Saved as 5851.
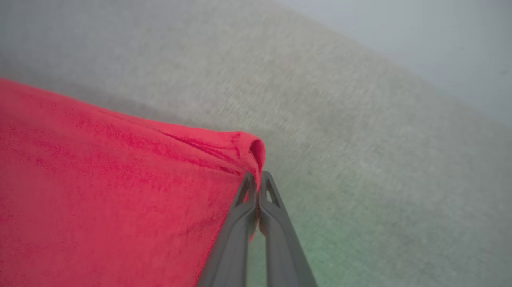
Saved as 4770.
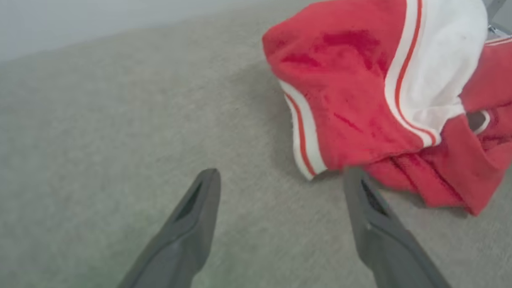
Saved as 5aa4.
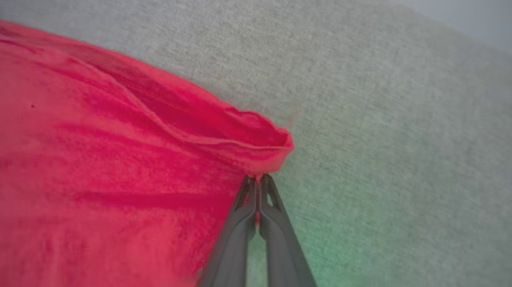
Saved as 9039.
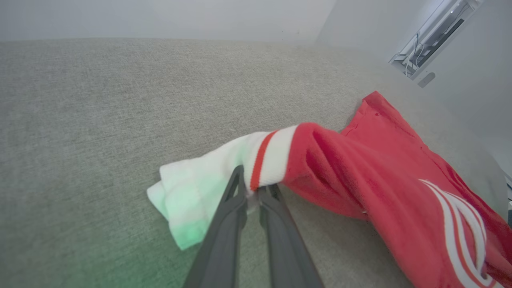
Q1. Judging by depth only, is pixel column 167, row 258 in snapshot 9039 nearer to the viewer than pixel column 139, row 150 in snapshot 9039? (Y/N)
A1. Y

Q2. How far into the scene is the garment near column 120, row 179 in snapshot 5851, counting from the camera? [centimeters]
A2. The depth is 11.9 cm.

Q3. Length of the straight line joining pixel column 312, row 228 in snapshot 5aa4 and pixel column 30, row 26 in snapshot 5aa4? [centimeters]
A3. I get 24.0 cm.

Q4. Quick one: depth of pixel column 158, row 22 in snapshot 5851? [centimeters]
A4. Around 17.5 cm.

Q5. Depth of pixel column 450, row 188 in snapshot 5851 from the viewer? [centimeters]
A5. That's 13.9 cm.

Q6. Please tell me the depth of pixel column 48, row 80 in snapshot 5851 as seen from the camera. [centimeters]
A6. Looks like 15.1 cm.

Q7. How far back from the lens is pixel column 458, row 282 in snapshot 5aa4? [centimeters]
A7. Somewhere near 12.0 cm.

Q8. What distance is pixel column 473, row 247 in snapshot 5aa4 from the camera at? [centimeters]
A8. Roughly 11.9 cm.

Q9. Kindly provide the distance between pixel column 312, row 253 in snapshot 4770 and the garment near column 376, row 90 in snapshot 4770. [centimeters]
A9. Just about 10.6 cm.

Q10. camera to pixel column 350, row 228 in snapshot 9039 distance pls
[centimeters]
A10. That's 15.6 cm.

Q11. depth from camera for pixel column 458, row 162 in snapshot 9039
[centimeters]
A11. It's 28.0 cm away.

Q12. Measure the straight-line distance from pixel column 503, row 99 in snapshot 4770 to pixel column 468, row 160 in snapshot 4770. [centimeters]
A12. I'd say 5.7 cm.

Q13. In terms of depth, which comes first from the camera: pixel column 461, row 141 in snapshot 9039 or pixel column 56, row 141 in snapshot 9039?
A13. That's pixel column 56, row 141 in snapshot 9039.

